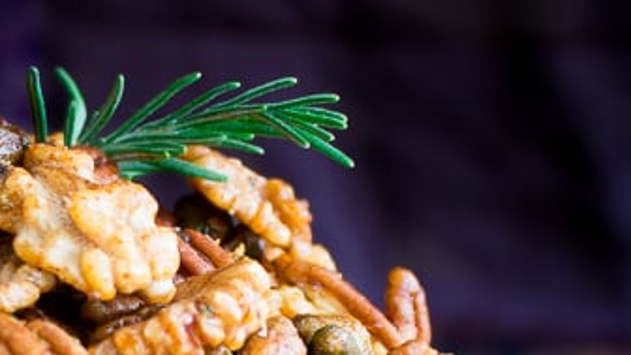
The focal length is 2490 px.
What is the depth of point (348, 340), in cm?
38.9
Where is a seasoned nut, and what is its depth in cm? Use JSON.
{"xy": [79, 220], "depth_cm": 37.4}
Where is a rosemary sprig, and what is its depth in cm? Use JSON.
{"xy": [192, 123], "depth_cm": 42.0}
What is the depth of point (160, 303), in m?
0.379
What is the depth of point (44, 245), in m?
0.375
